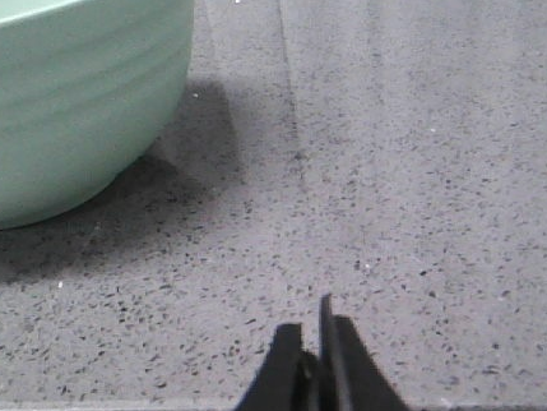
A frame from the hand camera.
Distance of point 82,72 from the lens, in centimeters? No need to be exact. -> 21
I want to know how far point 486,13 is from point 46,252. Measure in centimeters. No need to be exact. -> 35
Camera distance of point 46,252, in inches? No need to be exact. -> 10
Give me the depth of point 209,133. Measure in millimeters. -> 339
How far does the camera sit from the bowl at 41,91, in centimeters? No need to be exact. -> 21
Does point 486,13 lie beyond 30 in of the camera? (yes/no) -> No.
